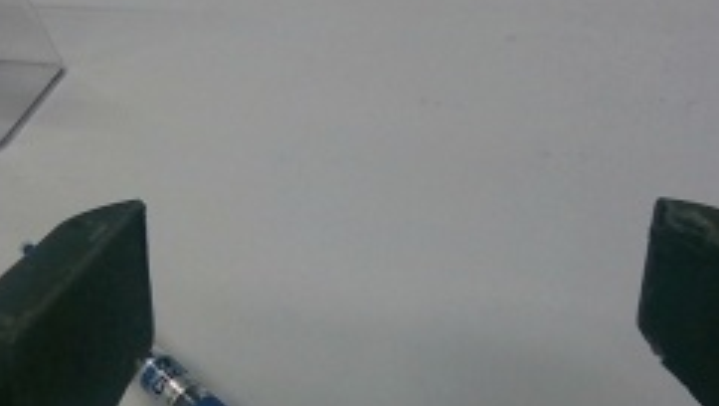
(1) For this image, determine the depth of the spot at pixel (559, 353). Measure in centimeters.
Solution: The estimated depth of the spot at pixel (559, 353) from the camera is 17.8 cm.
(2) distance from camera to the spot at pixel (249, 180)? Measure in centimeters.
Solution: The estimated depth of the spot at pixel (249, 180) from the camera is 23.4 cm.
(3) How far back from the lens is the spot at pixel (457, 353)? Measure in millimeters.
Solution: The distance from the camera to the spot at pixel (457, 353) is 181 mm.
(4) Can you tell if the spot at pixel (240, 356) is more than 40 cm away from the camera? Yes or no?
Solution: no
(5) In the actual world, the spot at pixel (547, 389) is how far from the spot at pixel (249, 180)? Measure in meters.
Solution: The distance of the spot at pixel (547, 389) from the spot at pixel (249, 180) is about 0.123 m.
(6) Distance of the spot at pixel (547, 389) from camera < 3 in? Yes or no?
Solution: no
